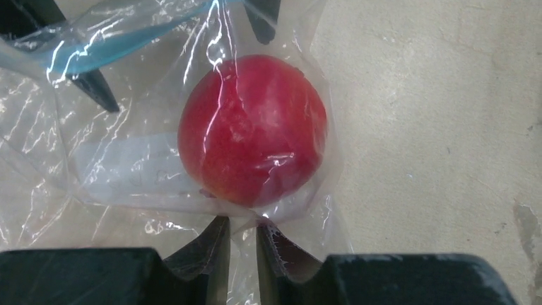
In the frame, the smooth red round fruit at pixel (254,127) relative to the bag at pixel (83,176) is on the right.
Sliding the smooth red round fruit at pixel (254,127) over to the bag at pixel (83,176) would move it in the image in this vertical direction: down.
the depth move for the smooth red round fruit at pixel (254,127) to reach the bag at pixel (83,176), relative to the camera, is farther
